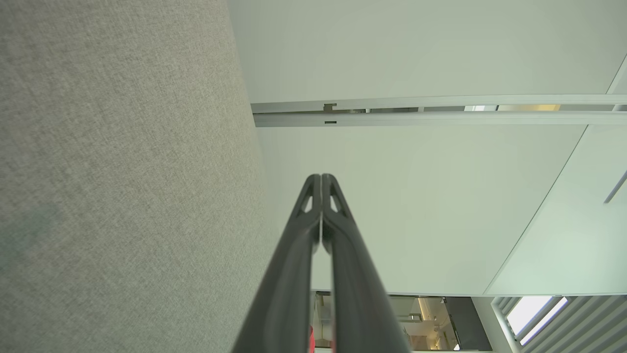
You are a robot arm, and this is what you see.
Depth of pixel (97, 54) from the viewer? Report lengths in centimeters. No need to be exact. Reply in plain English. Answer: Measured from the camera, pixel (97, 54) is 13 cm away.
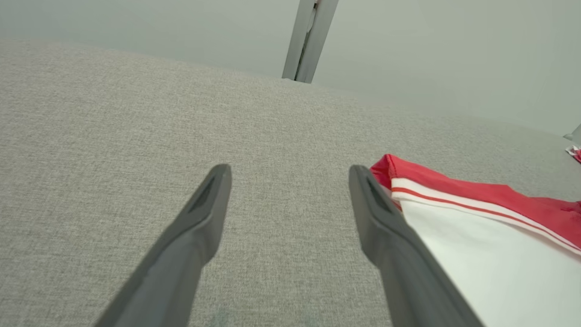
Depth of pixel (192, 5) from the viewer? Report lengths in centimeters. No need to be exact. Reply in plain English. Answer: Measured from the camera, pixel (192, 5) is 57 cm away.
